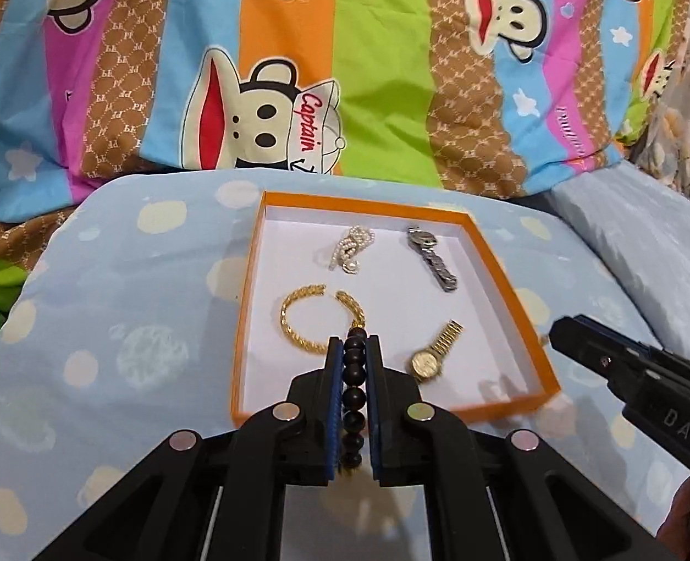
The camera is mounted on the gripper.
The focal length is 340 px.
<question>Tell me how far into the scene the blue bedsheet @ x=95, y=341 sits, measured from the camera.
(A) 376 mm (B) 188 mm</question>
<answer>B</answer>
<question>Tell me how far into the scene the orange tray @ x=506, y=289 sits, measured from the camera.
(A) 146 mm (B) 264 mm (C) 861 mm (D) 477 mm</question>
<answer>B</answer>
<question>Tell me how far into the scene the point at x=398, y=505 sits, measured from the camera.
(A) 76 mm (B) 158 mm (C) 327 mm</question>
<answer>B</answer>
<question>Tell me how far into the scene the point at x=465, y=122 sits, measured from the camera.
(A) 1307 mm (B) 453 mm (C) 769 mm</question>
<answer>B</answer>
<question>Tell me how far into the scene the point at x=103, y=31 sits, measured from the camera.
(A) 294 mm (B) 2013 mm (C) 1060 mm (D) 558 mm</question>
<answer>A</answer>
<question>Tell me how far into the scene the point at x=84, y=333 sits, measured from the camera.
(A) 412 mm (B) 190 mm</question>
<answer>B</answer>
